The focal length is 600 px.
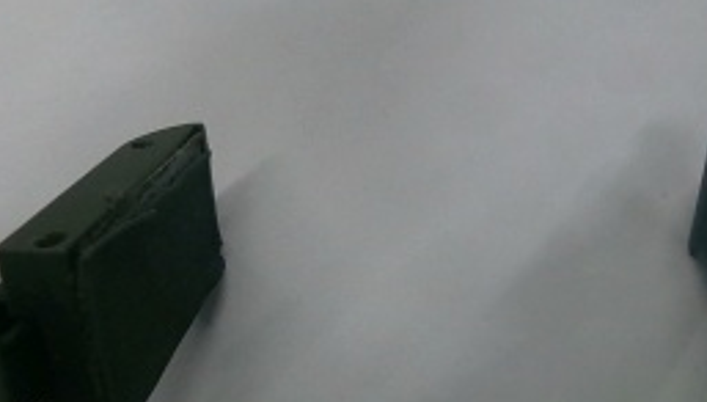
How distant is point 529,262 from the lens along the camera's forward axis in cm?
10.0

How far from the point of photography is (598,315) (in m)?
0.096

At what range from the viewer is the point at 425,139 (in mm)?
110

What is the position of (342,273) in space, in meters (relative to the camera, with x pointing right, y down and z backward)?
(-0.002, 0.012, -0.102)

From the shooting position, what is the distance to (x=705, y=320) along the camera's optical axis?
0.094 metres

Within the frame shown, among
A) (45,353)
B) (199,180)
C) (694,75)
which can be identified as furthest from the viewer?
(694,75)

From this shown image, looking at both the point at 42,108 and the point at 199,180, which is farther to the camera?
the point at 42,108

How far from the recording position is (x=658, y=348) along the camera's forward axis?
0.306 feet

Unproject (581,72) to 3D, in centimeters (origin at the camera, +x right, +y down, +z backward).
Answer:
(4.5, -2.5, -11.3)

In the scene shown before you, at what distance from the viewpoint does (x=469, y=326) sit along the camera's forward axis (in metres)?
0.097

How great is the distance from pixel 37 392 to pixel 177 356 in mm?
33

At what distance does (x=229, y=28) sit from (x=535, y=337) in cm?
8.3

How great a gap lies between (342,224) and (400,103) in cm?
2.6

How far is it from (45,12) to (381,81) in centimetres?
7.0

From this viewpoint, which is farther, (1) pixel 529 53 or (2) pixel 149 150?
(1) pixel 529 53

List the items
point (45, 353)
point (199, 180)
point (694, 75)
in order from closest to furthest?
point (45, 353)
point (199, 180)
point (694, 75)

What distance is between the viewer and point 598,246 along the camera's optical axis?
100mm

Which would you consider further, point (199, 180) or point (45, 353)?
point (199, 180)

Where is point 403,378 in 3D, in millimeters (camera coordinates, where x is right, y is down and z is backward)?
(8, 28, -95)

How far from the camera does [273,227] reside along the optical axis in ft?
0.349

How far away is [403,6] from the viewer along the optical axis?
121 millimetres

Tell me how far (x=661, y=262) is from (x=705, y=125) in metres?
0.030

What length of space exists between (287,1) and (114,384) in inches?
3.26
